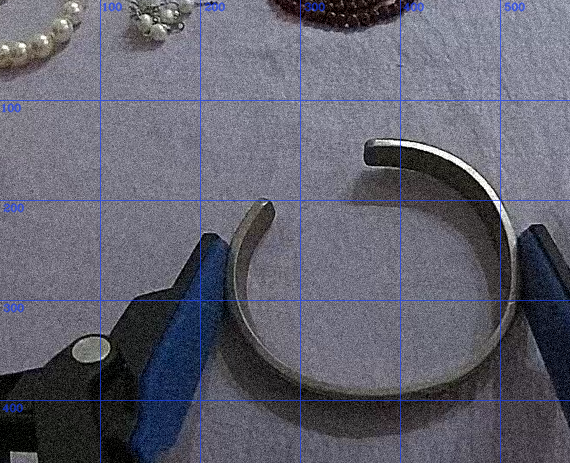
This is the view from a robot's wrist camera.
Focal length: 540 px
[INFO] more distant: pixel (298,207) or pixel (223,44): pixel (223,44)
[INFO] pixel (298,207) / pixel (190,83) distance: 5.9 cm
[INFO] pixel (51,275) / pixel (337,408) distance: 8.3 cm
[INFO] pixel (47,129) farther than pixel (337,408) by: 5.1 cm
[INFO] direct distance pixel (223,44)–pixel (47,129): 6.6 cm
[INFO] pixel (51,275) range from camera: 14.0 cm
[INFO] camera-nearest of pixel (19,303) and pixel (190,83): pixel (19,303)
